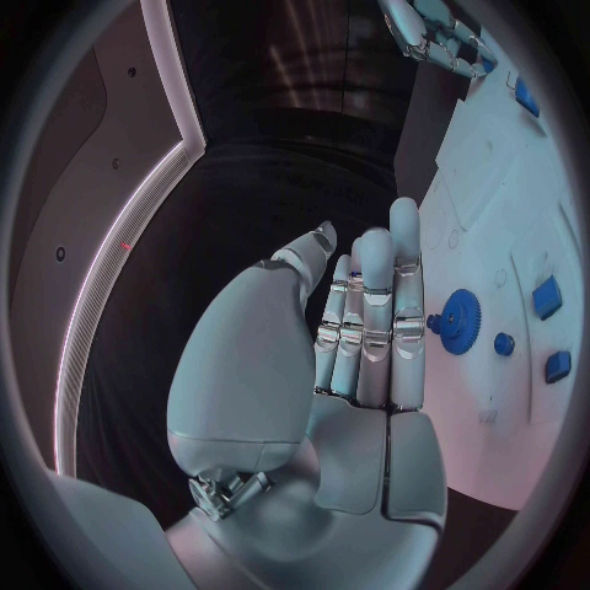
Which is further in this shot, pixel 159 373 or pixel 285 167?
pixel 285 167

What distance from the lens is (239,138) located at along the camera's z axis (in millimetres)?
1096

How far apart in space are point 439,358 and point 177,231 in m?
1.22

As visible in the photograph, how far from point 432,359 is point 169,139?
5.676 ft

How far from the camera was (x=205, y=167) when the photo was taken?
1.06 m

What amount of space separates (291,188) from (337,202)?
0.27 m

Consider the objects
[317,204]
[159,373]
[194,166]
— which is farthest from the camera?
[194,166]

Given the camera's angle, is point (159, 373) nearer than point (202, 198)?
Yes

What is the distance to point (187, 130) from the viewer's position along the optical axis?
0.94 m

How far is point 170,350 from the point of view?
0.63 metres

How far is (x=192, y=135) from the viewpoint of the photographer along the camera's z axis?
1.00 metres

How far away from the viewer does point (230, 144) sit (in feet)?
3.74

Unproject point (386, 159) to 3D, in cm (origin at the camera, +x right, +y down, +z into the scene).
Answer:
(59.9, -73.5, 88.1)

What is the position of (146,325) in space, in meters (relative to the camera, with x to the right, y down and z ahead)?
(-0.790, 0.121, 0.668)

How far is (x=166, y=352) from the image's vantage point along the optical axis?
2.071ft

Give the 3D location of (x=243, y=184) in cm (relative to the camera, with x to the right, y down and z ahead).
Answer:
(-33.5, -56.5, 94.1)

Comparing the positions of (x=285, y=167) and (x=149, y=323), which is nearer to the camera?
(x=149, y=323)

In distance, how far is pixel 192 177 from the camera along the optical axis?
1.04 metres

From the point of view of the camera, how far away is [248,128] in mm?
1011

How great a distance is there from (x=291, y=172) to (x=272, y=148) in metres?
0.32

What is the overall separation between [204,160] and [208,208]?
0.56 m

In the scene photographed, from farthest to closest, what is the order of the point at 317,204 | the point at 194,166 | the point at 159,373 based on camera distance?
1. the point at 194,166
2. the point at 317,204
3. the point at 159,373

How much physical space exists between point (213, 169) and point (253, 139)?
0.37 meters
